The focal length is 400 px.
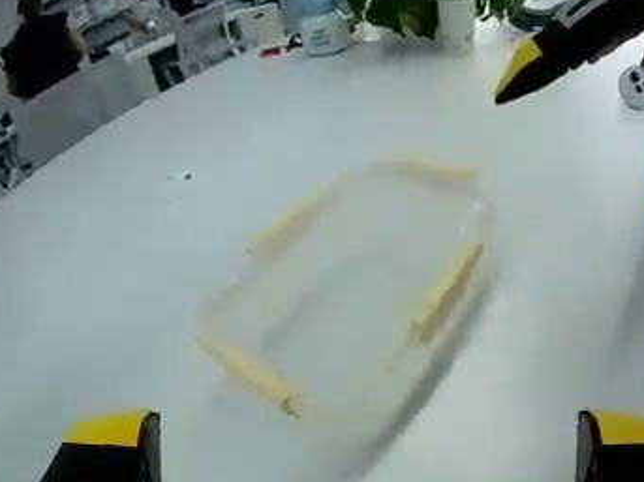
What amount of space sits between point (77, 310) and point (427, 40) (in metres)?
0.846

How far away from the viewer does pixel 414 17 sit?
2.227 ft

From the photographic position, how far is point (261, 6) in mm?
2637

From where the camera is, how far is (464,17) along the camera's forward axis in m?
0.633

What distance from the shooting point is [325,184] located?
0.411 meters

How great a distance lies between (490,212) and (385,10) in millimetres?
612

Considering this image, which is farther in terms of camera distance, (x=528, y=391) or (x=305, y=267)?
(x=305, y=267)

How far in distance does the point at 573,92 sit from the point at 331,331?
1.625 ft

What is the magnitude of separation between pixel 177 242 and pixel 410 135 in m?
0.289

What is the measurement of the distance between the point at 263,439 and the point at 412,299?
0.451 feet

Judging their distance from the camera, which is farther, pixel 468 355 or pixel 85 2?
pixel 85 2

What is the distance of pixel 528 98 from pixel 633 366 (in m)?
0.418

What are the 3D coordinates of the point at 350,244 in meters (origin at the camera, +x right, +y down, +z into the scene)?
(0.023, 0.003, 0.331)

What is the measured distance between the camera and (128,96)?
3.864 feet

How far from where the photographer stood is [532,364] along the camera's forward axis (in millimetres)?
207

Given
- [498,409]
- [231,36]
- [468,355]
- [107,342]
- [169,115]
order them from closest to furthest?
[498,409] < [468,355] < [107,342] < [169,115] < [231,36]

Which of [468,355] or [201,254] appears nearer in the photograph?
[468,355]

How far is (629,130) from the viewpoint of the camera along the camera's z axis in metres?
0.368

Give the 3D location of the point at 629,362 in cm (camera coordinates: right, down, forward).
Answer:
(18.4, 7.8, 18.2)

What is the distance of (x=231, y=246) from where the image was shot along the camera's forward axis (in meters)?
0.368

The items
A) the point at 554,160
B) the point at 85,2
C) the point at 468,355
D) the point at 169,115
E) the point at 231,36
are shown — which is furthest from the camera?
the point at 85,2

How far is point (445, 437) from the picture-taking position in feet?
0.623

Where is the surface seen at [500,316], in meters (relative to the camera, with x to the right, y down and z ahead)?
(0.116, 0.050, 0.240)
